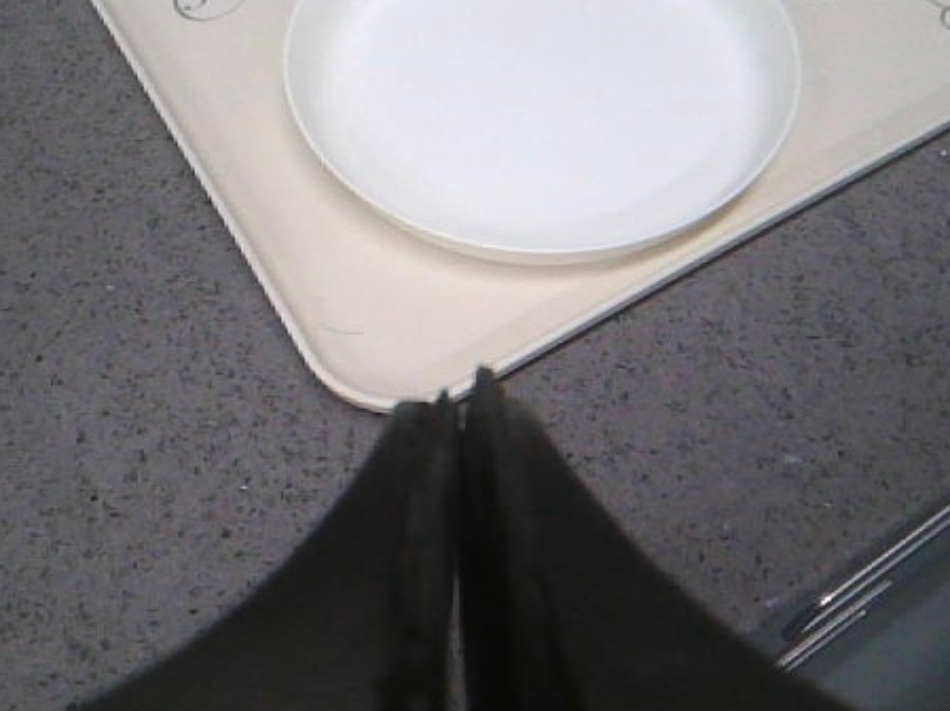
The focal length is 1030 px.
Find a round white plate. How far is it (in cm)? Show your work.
Location: (538, 73)
Endpoints: (286, 74), (798, 74)
Size in the image = 798 - 286 = 512 px
Real size ~ 18.1 cm
Distance from the camera = focal length * real size / size in the image = 1030 * 18.1 / 512 = 36.4 cm
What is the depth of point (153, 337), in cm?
32.8
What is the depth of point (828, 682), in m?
0.273
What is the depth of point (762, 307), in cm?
33.2
